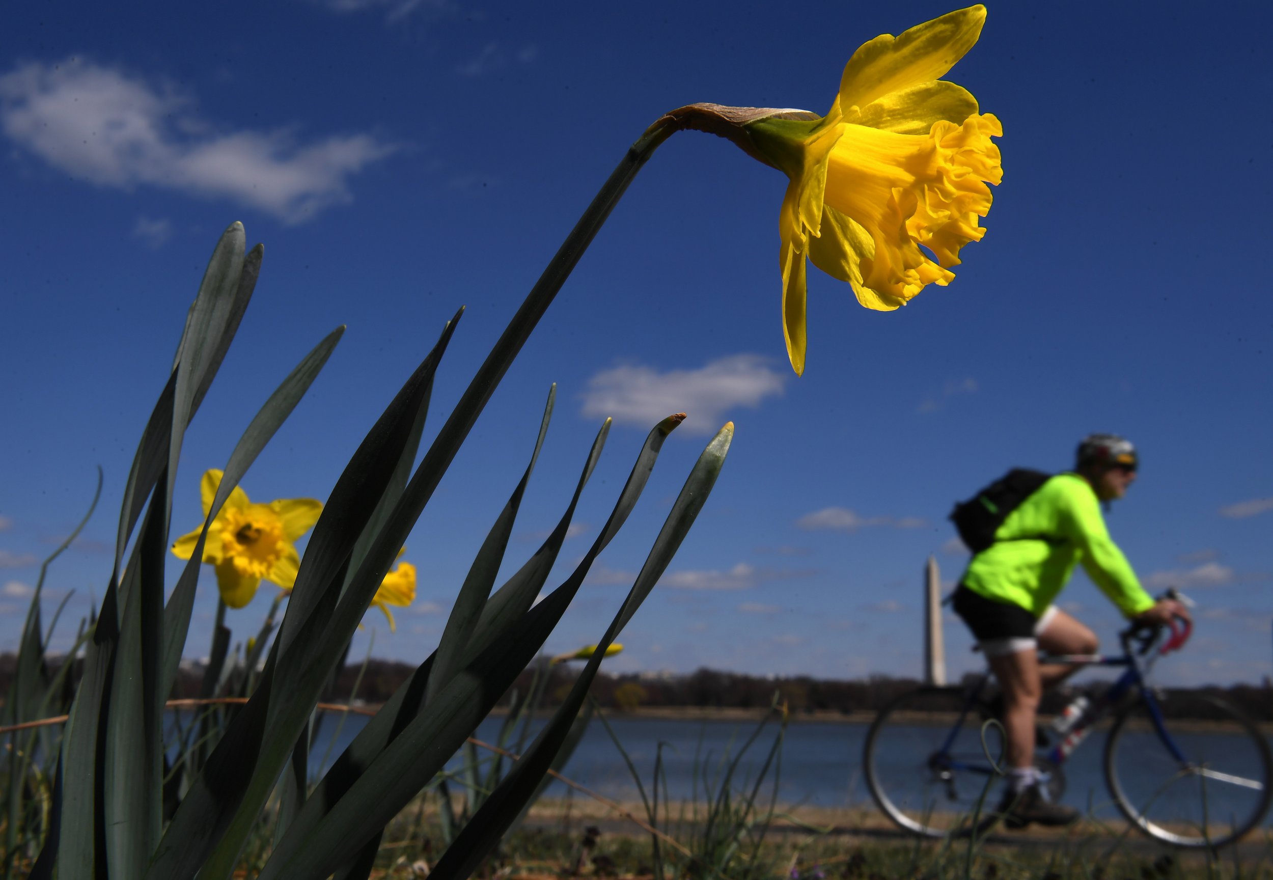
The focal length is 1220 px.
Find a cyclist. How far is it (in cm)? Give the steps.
Pixel: (1029, 599)
Opposite edges: (1006, 824), (1094, 434)
Apparent size = √((1094 − 1006)² + (824 − 434)²) = 400 px
Actual size ≈ 160.9 cm
Depth = focal length × actual size / apparent size = 1220 × 160.9 / 400 = 490.7 cm
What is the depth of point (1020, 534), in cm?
493.1
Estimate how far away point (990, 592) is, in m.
4.870
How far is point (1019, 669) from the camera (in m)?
4.820
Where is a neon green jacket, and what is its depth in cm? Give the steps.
Pixel: (1054, 550)
Opposite edges: (973, 558), (1121, 550)
Apparent size = √((1121 − 973)² + (558 − 550)²) = 148 px
Actual size ≈ 59.7 cm
Depth = focal length × actual size / apparent size = 1220 × 59.7 / 148 = 492.1 cm
